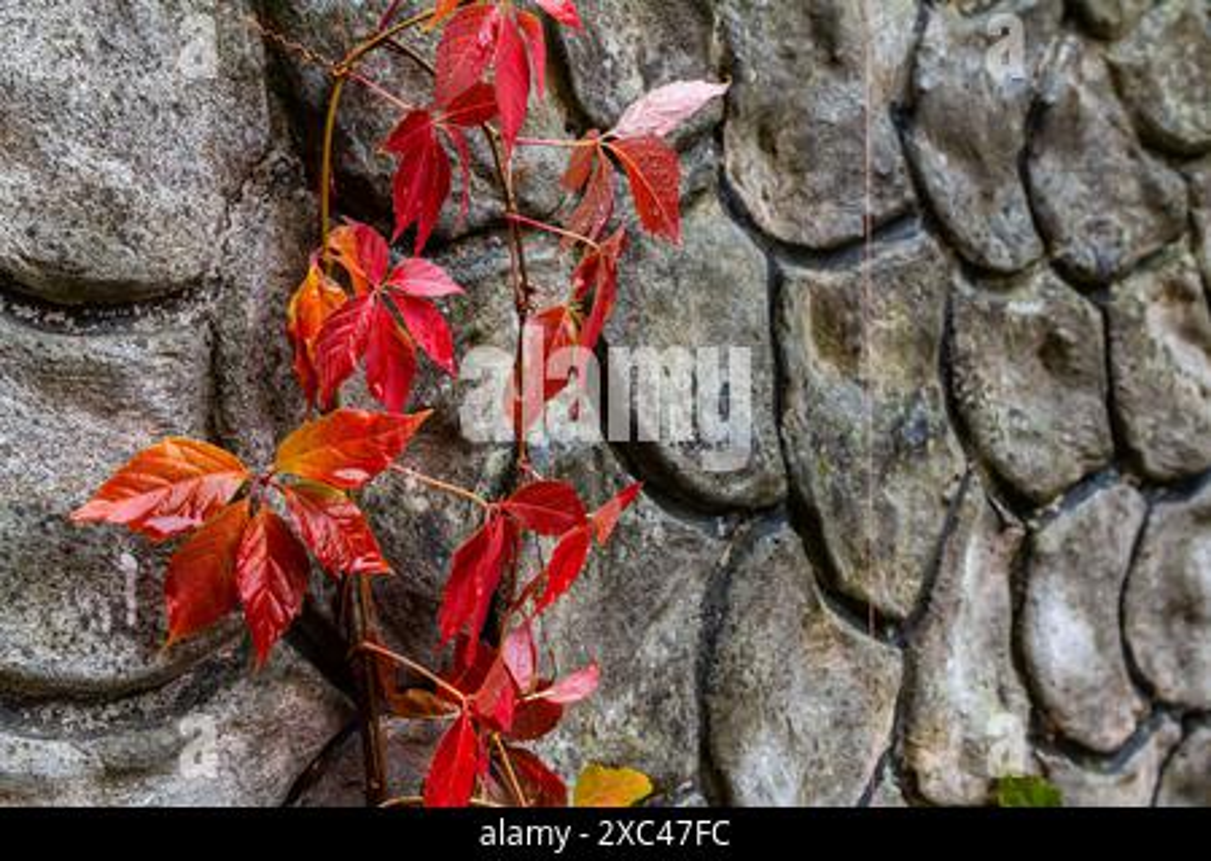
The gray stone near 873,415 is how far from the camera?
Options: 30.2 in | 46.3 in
46.3 in
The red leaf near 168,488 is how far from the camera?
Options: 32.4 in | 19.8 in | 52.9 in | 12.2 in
32.4 in
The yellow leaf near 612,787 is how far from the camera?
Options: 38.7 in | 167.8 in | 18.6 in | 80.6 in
38.7 in
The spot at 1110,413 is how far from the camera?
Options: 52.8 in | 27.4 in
52.8 in
